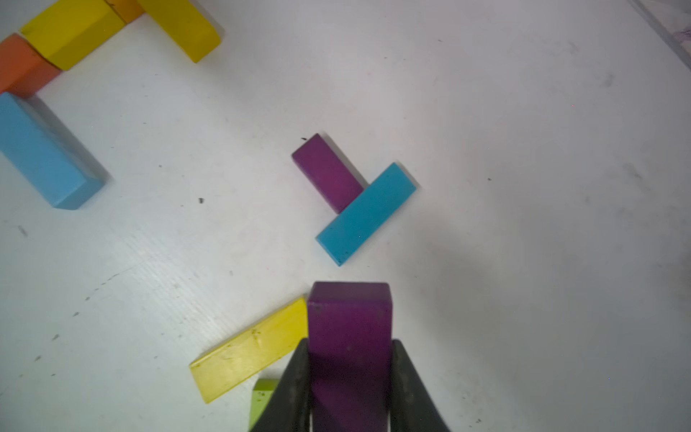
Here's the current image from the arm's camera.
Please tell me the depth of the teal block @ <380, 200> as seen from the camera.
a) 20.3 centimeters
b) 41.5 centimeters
a) 20.3 centimeters

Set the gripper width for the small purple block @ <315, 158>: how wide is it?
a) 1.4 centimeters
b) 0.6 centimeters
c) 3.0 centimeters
c) 3.0 centimeters

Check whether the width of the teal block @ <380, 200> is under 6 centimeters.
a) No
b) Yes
b) Yes

